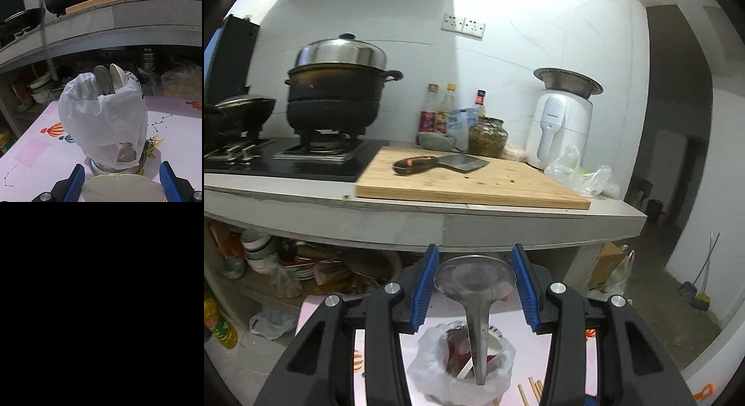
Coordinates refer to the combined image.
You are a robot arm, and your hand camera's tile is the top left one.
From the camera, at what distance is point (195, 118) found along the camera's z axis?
34.5cm

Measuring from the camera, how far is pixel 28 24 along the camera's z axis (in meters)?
0.767

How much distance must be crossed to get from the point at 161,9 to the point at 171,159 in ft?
0.987

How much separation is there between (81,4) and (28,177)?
0.434 metres

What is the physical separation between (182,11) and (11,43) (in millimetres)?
568

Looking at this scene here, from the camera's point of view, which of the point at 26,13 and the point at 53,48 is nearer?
the point at 53,48

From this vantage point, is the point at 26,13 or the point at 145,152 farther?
the point at 26,13

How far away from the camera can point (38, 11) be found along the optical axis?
0.761 meters

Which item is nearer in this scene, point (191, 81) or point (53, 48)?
point (191, 81)

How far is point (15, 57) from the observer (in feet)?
1.751

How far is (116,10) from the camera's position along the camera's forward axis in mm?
298

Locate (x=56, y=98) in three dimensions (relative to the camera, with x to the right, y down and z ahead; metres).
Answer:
(-0.231, -0.018, 0.788)

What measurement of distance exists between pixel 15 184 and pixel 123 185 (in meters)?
0.319

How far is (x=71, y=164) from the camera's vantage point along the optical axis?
0.319m

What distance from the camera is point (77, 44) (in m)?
0.431

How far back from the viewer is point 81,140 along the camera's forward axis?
206 mm

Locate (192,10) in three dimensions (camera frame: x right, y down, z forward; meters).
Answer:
(0.162, -0.184, 0.221)
